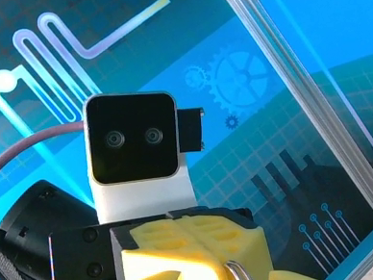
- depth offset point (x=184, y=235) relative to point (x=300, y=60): -66.0 centimetres
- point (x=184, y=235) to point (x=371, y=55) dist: 59.9 centimetres
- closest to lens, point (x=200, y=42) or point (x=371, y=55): point (x=371, y=55)
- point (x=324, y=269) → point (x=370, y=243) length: 12.8 centimetres
